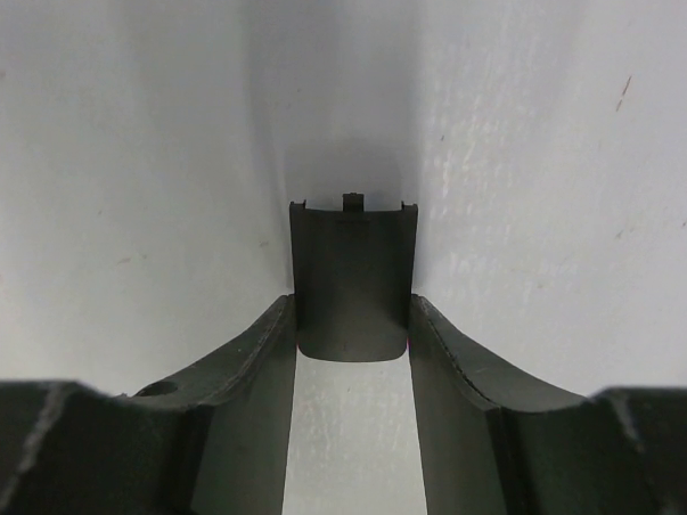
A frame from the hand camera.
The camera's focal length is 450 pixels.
How far off is the spot at (261, 368) from whoever took this picture? Answer in cm. A rough figure will do. 9 cm
What is the distance between the spot at (261, 368) and the spot at (610, 299), measured point to point? Answer in cm. A rough figure will do. 13 cm
How far from the camera would you say the spot at (280, 385) is? Answer in cm. A rough figure will do. 11 cm
Which is farther away in this picture, the spot at (254, 499) or the spot at (287, 251)? the spot at (287, 251)
Less than 7 cm from the camera: is that where the spot at (610, 299) is? Answer yes or no. no
I'd like the distance from the camera to the spot at (525, 49). Answer in cm. A rough figure will do. 12 cm
The spot at (512, 209) is how far from the camera? Answer in cm. A rough figure will do. 14 cm
